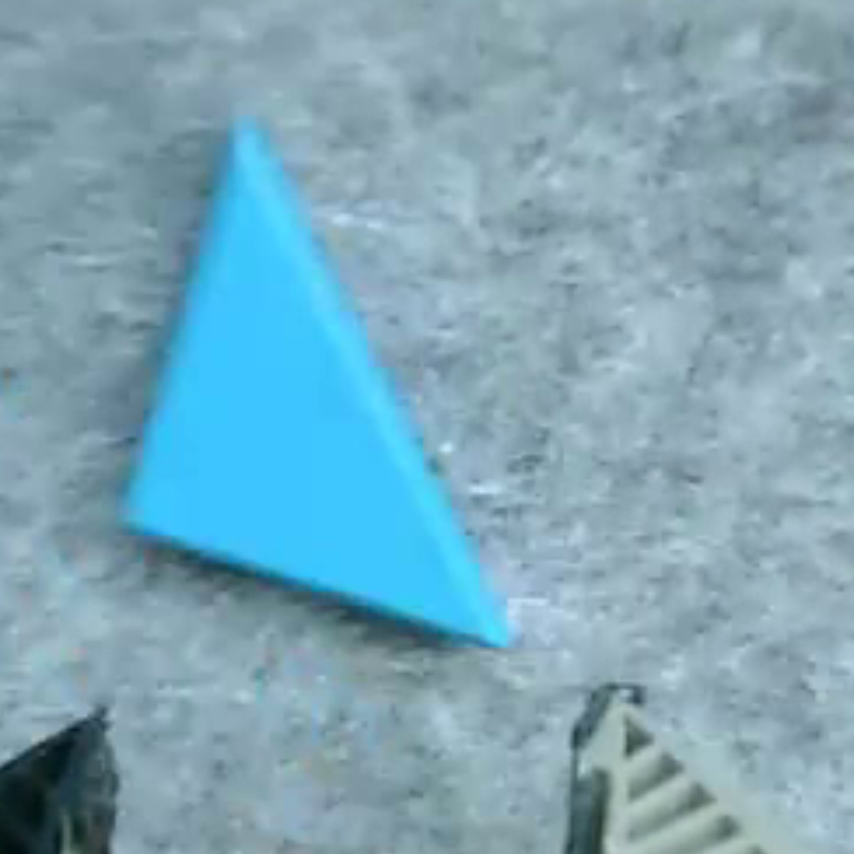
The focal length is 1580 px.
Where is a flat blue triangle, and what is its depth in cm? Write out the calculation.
Position in the image: (295, 414)
Edge pixels: (123, 510), (384, 376)
Span in the image = √((384 − 123)² + (510 − 376)²) = 293 px
Physical span ≈ 2.4 cm
Depth = focal length × physical span ÷ span in the image = 1580 × 2.4 ÷ 293 = 12.9 cm
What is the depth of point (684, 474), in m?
0.13
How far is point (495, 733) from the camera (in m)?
0.14
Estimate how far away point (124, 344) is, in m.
0.13
